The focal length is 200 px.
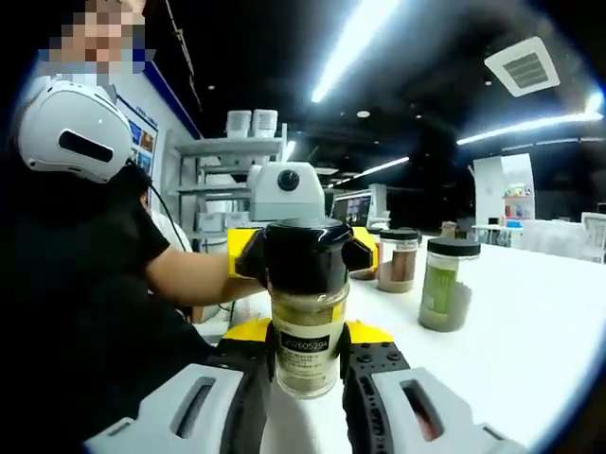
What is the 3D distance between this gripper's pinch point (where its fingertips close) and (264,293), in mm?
282

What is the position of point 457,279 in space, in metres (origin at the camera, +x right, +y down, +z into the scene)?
(0.187, 0.065, 0.191)

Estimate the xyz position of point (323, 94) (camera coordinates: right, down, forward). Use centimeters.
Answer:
(22.6, -186.6, 233.7)

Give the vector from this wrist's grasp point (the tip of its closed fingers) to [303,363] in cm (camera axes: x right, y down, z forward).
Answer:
(-1.3, 1.4, -4.3)

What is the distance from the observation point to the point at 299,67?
1875 millimetres

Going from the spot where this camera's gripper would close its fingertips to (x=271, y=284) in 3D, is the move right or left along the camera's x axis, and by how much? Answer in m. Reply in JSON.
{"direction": "left", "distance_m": 0.027}

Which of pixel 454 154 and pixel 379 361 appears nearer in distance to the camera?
pixel 379 361

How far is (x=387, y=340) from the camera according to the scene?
8.1cm

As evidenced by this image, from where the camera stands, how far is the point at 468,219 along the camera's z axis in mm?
3920

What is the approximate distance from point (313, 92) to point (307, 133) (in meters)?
1.406

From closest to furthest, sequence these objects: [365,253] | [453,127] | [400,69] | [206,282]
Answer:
[365,253] → [206,282] → [400,69] → [453,127]

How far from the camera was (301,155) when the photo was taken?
483.7cm

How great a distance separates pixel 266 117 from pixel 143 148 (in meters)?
1.497

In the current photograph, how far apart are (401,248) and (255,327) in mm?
330

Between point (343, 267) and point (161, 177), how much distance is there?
242.3 centimetres

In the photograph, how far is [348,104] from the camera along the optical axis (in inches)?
103.16

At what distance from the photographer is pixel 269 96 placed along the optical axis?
8.095ft

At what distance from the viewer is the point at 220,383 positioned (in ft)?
0.157

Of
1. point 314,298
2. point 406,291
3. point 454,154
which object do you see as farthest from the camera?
point 454,154

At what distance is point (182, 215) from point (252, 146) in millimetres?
1310

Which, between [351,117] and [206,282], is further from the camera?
[351,117]

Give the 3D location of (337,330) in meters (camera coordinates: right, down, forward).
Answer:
(0.015, 0.050, 0.088)

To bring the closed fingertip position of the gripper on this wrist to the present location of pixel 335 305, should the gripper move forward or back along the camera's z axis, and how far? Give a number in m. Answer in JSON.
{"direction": "back", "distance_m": 0.044}

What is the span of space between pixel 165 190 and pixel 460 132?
4877 millimetres

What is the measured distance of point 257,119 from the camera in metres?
2.161

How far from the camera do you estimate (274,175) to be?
203 mm

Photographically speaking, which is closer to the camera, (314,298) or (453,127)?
(314,298)
